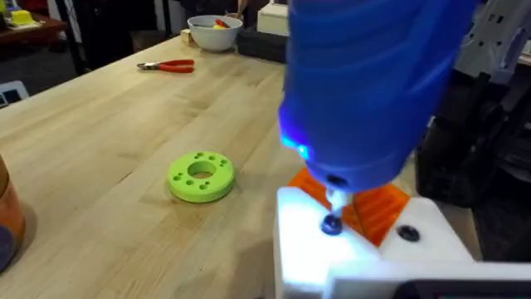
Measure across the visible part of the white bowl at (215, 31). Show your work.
True span: about 12.4 cm
Opposite edges: (191, 33), (237, 33)
Span in pixels = 237 - 191 = 46 px
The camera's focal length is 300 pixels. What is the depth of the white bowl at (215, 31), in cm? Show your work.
Depth = focal length * true span / span in pixels = 300 * 12.4 / 46 = 80.9 cm
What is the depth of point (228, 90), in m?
0.655
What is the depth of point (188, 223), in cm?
35.5
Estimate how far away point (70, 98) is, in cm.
58.3
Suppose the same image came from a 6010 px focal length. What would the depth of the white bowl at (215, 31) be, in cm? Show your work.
Depth = focal length * true span / span in pixels = 6010 * 12.4 / 46 = 1620.1 cm
